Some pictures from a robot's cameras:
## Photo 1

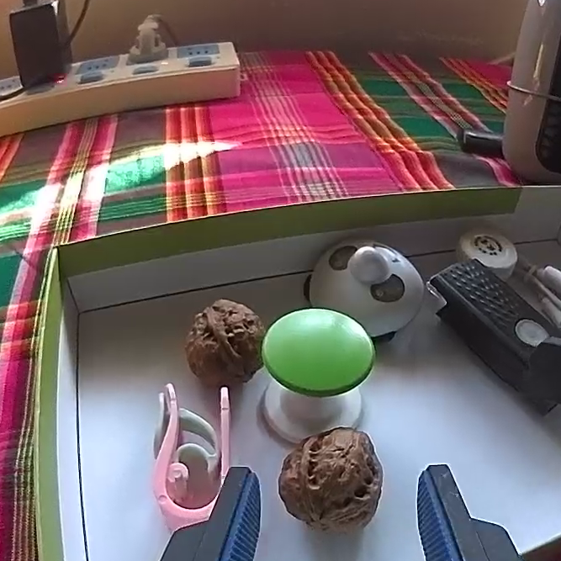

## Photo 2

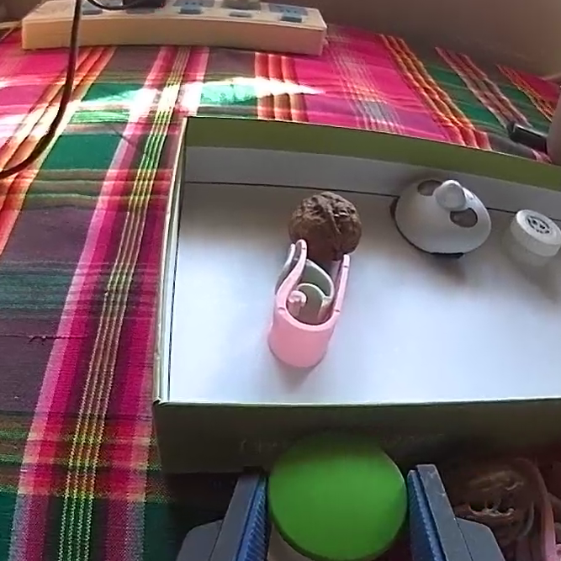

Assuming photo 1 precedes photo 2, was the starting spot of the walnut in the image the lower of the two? yes
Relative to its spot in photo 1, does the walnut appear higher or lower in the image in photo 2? higher
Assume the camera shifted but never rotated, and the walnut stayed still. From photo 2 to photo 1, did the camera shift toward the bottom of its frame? no
